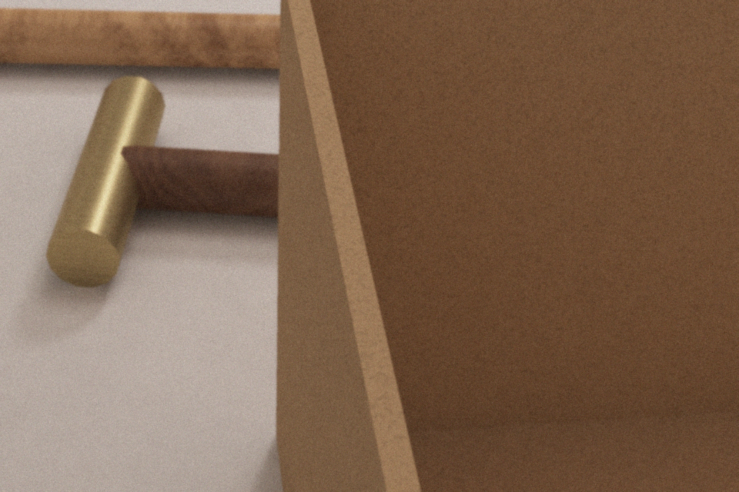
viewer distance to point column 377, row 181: 43.6cm
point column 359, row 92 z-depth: 41.7cm
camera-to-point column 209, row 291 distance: 55.8cm
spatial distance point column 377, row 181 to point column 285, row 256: 3.6cm
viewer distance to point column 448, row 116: 42.6cm
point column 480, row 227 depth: 45.1cm
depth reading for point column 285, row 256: 42.4cm
